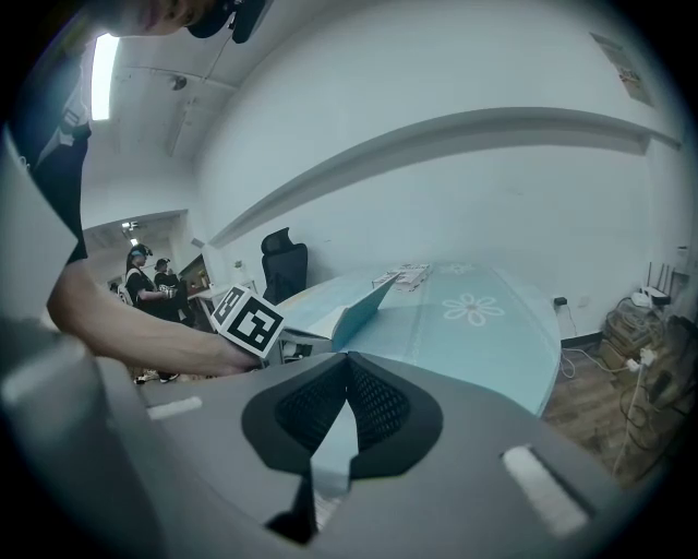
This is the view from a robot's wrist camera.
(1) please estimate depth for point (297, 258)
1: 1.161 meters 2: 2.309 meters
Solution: 1: 1.161 meters
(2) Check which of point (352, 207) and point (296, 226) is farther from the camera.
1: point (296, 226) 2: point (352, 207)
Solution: 1: point (296, 226)
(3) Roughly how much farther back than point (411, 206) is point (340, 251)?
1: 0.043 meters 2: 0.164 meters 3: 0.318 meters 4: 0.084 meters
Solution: 3: 0.318 meters
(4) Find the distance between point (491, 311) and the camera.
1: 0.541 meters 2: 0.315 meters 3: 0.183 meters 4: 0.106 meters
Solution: 2: 0.315 meters
